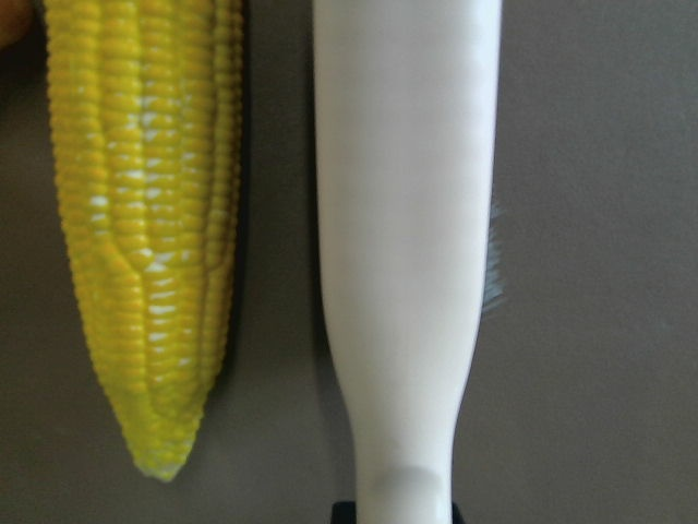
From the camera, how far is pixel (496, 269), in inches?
6.4 inches.

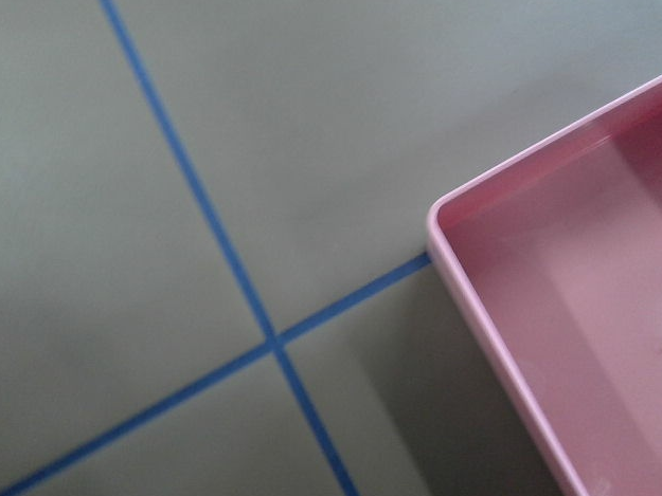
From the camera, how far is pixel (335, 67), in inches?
16.0 inches.

